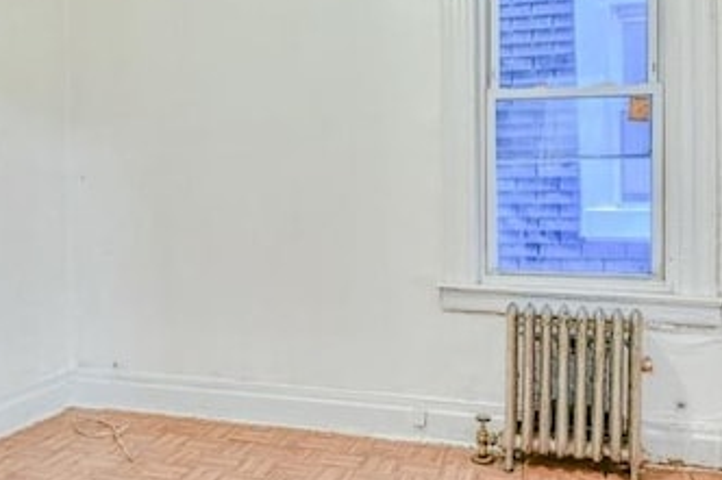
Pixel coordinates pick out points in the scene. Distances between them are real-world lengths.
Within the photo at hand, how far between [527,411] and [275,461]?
1.01 m

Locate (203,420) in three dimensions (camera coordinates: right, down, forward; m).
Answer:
(-0.73, 0.84, 3.94)

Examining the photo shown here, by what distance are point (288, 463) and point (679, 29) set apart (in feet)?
7.44

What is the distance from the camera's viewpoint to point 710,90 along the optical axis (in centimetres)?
343

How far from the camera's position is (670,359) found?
352 centimetres

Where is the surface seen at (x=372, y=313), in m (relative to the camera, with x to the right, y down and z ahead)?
(0.05, 0.32, 3.79)

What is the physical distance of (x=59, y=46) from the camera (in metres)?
3.98

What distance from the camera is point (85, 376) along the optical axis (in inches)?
162

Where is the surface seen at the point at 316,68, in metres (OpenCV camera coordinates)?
(-0.20, -0.76, 3.77)

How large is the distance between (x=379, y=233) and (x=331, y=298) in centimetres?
36

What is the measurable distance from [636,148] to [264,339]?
1.77m

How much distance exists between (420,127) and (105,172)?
5.06ft

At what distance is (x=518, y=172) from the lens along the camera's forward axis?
12.1 feet

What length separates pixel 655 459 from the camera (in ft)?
11.6

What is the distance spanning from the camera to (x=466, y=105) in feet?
11.9

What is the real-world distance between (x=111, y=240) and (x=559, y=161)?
209cm

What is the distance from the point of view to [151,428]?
12.5ft

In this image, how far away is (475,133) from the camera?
144 inches
